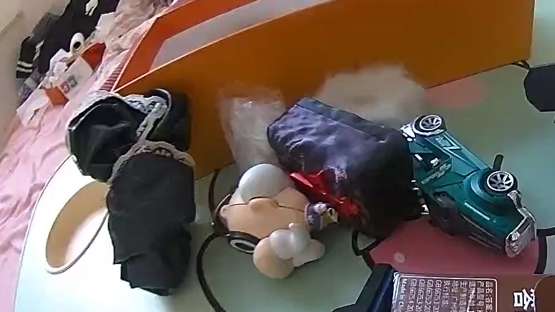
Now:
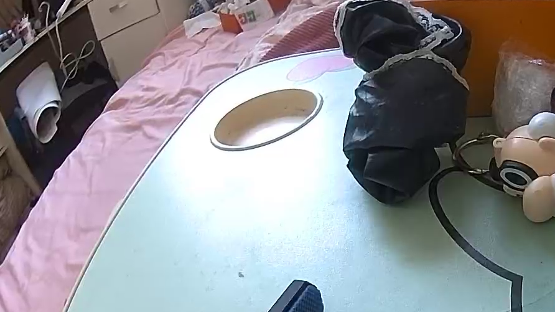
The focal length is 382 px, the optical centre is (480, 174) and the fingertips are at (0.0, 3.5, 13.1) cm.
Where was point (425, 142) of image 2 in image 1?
[163, 238]
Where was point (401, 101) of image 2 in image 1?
[132, 207]
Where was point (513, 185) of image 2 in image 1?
[246, 251]
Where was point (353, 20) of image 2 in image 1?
[78, 138]
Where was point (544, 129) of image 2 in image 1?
[251, 189]
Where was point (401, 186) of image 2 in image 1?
[162, 284]
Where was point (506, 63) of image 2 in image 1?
[228, 113]
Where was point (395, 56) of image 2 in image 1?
[118, 160]
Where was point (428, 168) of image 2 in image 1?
[177, 258]
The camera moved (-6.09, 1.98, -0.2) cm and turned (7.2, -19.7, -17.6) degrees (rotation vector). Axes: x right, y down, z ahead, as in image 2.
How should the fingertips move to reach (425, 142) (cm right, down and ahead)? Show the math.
Same point in image 1: (163, 238)
Lens distortion: too large to triangulate
Estimated depth: about 13.8 cm
Right of the camera = (x - centre x) * depth / focal length = (425 - 480) * 13.8 / 382 = -2.0 cm
Down from the camera = (y - centre y) * depth / focal length = (142 - 174) * 13.8 / 382 = -1.2 cm
From the fingertips = (right, down, depth) - fingertips = (-2.0, -1.2, 13.8) - (0.0, 3.5, 13.1) = (-2.0, -4.7, 0.7) cm
Between the fingers? no
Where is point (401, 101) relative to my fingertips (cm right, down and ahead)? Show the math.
Same point in image 1: (132, 207)
Lens distortion: too large to triangulate
Estimated depth: about 13.8 cm
Right of the camera = (x - centre x) * depth / focal length = (401 - 480) * 13.8 / 382 = -2.9 cm
Down from the camera = (y - centre y) * depth / focal length = (101 - 174) * 13.8 / 382 = -2.6 cm
From the fingertips = (right, down, depth) - fingertips = (-2.9, -2.6, 13.8) - (0.0, 3.5, 13.1) = (-2.9, -6.1, 0.7) cm
Between the fingers? no
